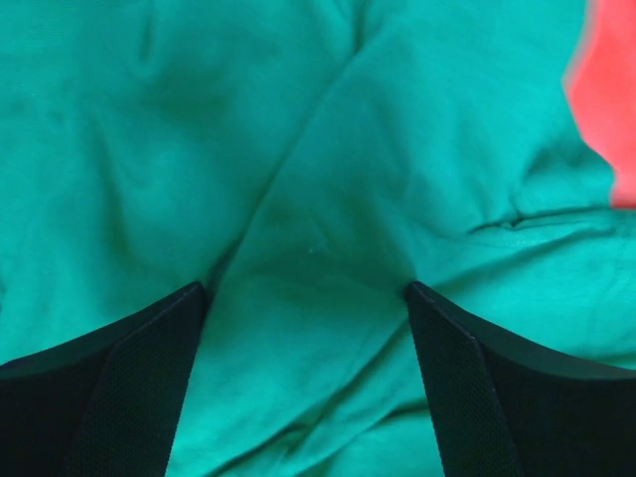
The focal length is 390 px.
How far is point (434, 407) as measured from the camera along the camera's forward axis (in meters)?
0.119

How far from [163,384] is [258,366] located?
50 millimetres

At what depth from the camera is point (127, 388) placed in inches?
3.61

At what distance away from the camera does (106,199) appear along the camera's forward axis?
0.469ft

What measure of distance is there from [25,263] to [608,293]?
9.09 inches

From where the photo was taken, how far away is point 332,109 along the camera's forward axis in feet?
0.443

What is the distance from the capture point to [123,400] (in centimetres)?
9.0

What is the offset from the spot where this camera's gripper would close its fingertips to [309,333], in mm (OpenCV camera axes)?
(2, 17, 6)

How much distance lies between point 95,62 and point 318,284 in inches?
4.35

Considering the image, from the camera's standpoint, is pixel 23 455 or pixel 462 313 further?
pixel 462 313

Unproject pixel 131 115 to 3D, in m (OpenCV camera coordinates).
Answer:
(-0.067, -0.045, 0.137)

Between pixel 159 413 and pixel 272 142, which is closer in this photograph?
pixel 159 413

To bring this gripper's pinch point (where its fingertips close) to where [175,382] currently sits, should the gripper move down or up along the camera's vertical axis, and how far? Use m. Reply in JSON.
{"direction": "down", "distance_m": 0.025}

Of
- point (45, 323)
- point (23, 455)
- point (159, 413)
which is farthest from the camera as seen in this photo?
point (45, 323)

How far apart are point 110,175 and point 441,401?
0.135m

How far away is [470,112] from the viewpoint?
0.136 m

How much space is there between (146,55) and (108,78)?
15mm

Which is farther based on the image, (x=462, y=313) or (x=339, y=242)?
(x=339, y=242)

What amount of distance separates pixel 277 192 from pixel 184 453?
0.121m

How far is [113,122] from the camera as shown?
0.447 feet

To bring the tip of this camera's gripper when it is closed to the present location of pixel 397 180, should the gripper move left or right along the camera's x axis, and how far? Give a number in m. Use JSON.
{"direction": "right", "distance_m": 0.034}

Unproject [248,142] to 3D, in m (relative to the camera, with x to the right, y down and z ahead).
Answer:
(-0.025, -0.036, 0.138)

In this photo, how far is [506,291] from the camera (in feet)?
0.509

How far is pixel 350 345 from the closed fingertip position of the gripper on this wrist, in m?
0.030

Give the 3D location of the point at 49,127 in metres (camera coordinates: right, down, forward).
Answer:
(-0.096, -0.041, 0.137)

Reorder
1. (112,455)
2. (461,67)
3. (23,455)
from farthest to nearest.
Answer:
(461,67)
(112,455)
(23,455)

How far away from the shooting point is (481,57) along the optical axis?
13.1 cm
